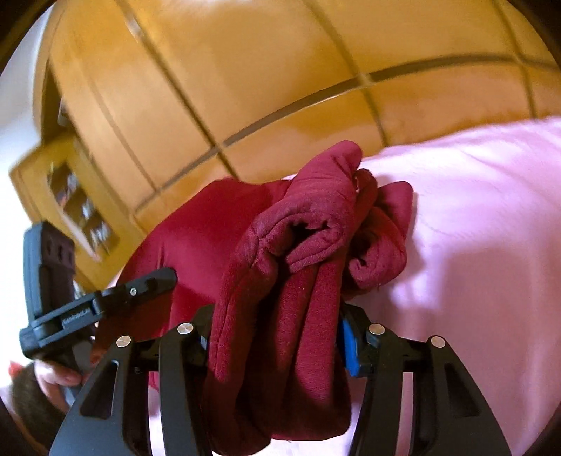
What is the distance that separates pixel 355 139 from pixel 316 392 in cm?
43.7

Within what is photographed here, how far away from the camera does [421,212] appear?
0.180 m

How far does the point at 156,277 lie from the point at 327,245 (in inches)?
5.36

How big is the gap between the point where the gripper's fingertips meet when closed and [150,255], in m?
0.120

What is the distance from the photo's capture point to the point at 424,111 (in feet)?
0.972

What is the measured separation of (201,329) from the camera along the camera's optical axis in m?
0.078

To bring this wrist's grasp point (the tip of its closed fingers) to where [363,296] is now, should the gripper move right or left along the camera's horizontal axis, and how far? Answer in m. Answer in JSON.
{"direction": "right", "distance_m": 0.061}

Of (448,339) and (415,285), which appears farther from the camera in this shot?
(415,285)

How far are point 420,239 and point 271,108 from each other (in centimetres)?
39.4

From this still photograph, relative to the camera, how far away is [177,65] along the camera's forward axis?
1.215ft

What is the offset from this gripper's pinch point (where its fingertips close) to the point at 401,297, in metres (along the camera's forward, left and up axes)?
(0.001, -0.085, -0.009)

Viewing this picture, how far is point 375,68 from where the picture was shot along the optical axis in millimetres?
281

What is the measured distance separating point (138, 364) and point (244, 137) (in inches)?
19.77

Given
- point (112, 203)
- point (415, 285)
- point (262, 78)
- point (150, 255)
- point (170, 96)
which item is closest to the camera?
point (415, 285)

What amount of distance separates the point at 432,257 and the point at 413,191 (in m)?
0.100

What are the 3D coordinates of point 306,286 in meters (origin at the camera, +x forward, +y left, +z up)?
(0.087, -0.011, -0.022)

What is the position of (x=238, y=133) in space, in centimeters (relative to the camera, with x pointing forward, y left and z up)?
(47.0, 10.2, 24.0)

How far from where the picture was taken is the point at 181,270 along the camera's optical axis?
153mm

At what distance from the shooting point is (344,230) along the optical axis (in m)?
0.089

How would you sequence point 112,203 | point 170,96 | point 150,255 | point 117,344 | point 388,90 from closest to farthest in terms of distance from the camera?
point 117,344 < point 150,255 < point 388,90 < point 170,96 < point 112,203

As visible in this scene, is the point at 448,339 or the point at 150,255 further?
the point at 150,255

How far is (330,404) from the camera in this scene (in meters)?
0.064

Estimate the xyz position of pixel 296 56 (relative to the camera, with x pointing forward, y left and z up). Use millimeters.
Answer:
(312, -30, 340)

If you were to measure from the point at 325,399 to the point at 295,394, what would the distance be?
1.2cm

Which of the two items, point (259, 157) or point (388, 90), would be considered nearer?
point (388, 90)

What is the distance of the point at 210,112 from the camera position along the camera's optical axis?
1.470 ft

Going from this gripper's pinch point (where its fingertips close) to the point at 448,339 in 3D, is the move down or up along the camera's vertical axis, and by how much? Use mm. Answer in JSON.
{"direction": "down", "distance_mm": 28}
